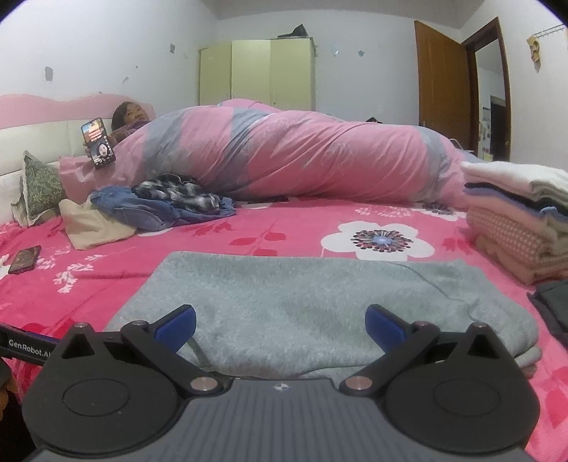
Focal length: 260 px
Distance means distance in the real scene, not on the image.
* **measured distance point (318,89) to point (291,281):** 257 cm
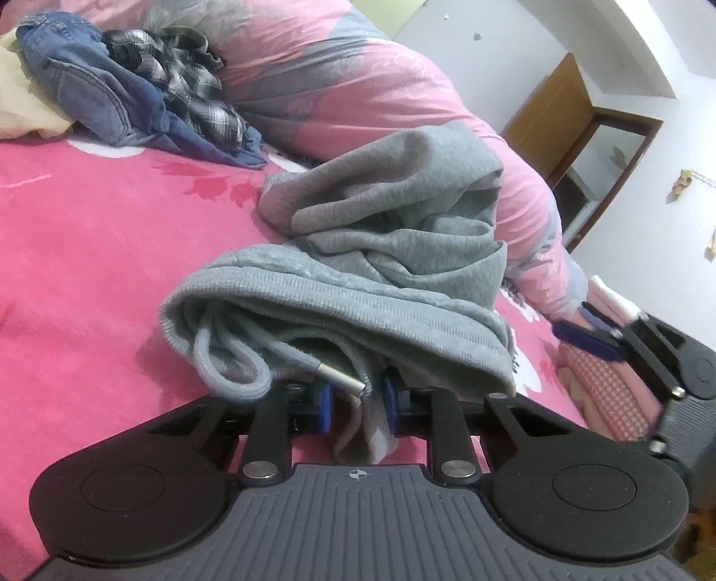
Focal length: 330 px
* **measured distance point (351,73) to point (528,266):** 65 cm
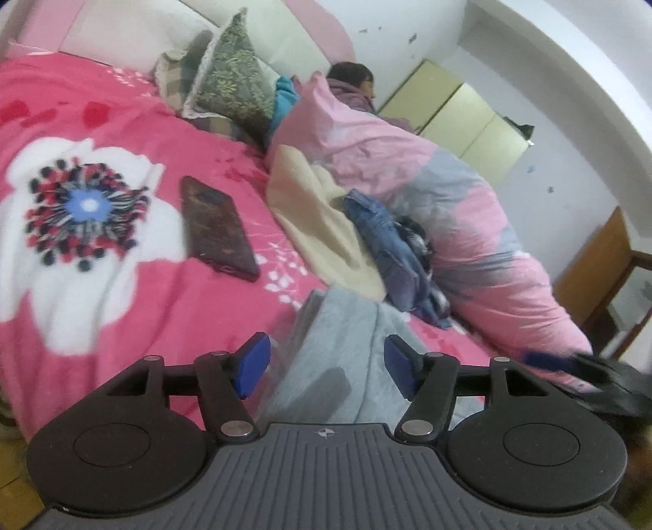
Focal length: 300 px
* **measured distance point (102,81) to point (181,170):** 27 cm
